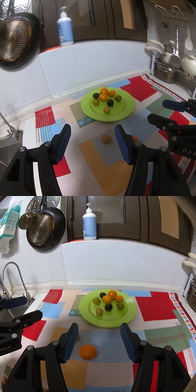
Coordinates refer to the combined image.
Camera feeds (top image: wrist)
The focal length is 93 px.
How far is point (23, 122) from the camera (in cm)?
34.1
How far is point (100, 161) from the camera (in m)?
0.205
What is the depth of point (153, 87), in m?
0.464
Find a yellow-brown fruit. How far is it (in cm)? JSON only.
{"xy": [106, 139], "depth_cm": 23.8}
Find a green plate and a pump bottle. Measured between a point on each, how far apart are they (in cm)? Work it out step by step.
Green plate: at (124, 111), depth ≈ 32.3 cm
Pump bottle: at (65, 28), depth ≈ 26.3 cm
Gap in the image plane ≈ 39.0 cm
Depth gap = 32.3 − 26.3 = 6.0 cm
Straight-line distance = √(gap in the image plane² + depth gap²) = √(39.0² + 6.0²) = 39.5 cm
